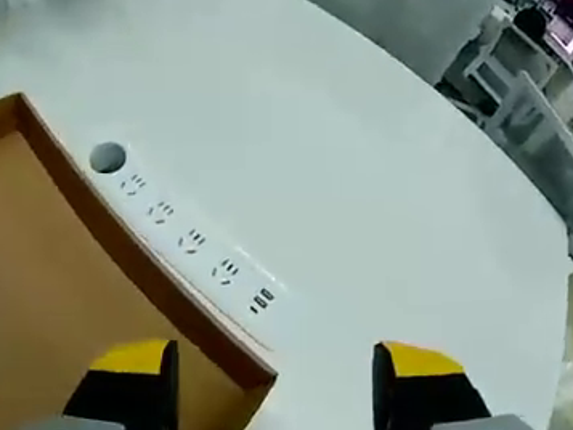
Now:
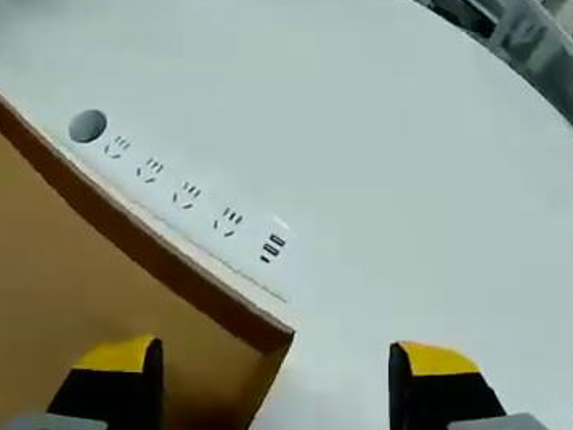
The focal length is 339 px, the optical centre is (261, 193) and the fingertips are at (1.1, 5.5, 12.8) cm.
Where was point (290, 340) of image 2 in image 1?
[272, 381]
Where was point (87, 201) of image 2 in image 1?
[102, 225]
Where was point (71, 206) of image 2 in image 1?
[86, 226]
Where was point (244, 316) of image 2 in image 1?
[233, 352]
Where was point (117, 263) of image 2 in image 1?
[122, 288]
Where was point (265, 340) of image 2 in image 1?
[248, 379]
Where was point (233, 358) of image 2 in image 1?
[217, 389]
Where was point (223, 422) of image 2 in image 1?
out of view
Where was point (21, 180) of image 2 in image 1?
[41, 195]
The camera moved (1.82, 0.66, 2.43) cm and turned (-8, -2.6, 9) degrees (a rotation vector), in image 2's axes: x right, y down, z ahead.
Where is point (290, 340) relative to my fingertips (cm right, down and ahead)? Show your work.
Match in image 1: (272, 381)
Lens distortion: too large to triangulate
Depth ≈ 16.3 cm
Right of the camera ≈ 1.5 cm
Down from the camera ≈ 7.6 cm
From the fingertips = (right, down, depth) - fingertips = (1.5, 7.6, 16.3) - (1.1, 5.5, 12.8) = (0.4, 2.1, 3.5) cm
Would the fingertips close on that exact spot? no
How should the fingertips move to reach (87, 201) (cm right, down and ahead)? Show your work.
Match in image 1: (102, 225)
Lens distortion: too large to triangulate
Depth ≈ 18.4 cm
Right of the camera ≈ -10.5 cm
Down from the camera ≈ 0.5 cm
From the fingertips = (right, down, depth) - fingertips = (-10.5, 0.5, 18.4) - (1.1, 5.5, 12.8) = (-11.6, -5.0, 5.6) cm
Would the fingertips close on that exact spot? no
